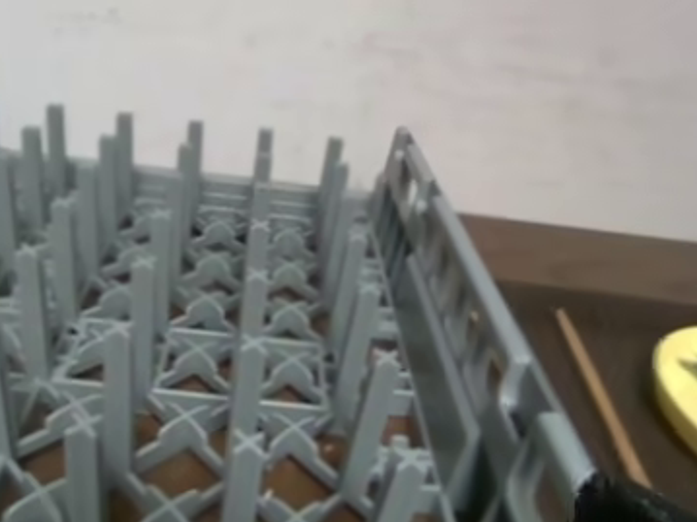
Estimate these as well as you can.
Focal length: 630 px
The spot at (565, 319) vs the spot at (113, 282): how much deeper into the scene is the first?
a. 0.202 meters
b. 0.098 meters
b
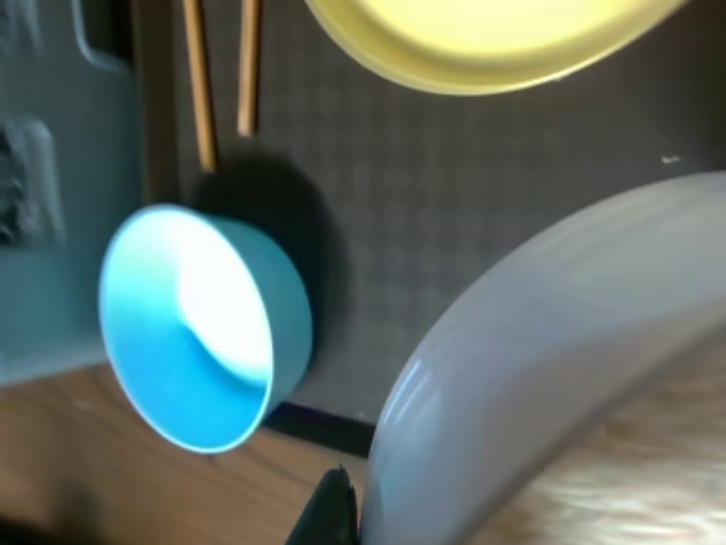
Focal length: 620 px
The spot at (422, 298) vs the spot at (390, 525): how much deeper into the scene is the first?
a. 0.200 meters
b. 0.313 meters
a
